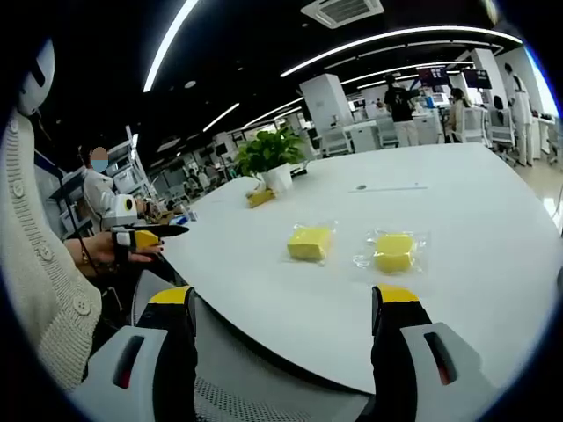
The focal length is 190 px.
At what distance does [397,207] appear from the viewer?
0.445 metres

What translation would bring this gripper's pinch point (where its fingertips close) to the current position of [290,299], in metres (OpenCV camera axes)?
(0.004, 0.118, 0.194)

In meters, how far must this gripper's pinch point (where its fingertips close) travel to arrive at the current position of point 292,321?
0.200

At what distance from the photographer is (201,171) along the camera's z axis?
562.6cm

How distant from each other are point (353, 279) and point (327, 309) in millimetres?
77

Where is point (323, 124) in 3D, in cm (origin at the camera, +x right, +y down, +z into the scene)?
(127.6, -264.6, 535.7)

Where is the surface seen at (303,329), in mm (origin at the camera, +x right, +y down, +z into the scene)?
(32, 195, 251)

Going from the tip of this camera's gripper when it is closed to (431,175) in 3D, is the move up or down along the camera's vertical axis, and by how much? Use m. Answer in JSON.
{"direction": "up", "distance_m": 0.174}

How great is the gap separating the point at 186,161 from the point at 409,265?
6514mm

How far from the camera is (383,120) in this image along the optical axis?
258.8 centimetres

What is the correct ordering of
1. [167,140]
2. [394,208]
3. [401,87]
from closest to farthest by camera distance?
[394,208]
[401,87]
[167,140]

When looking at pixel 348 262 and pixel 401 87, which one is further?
pixel 401 87

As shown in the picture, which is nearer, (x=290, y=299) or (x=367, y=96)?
(x=290, y=299)

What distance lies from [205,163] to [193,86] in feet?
10.400

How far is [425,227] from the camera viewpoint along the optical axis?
0.329 metres

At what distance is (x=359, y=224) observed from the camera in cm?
45.4

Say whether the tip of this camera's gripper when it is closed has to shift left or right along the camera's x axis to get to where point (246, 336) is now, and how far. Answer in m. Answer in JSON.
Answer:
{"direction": "left", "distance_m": 0.077}

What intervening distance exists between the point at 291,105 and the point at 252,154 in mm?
5481

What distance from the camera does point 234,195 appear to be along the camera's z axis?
4.309 ft

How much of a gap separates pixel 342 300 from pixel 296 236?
20.3 cm

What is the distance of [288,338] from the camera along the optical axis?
0.792ft

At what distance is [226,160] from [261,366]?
6.170 m

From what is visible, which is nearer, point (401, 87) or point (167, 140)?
point (401, 87)

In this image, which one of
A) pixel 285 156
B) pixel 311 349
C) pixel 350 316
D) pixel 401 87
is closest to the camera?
pixel 311 349

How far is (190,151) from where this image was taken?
5569mm

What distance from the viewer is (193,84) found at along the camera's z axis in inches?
106.66

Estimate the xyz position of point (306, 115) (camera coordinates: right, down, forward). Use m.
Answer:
(0.770, -3.010, 5.484)
